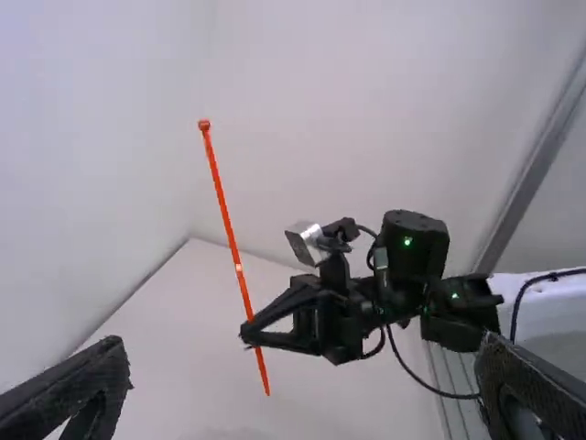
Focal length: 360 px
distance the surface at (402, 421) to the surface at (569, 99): 727 millimetres
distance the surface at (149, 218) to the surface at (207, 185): 230 millimetres
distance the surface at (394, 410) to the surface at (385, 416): 26 millimetres
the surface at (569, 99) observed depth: 734 millimetres
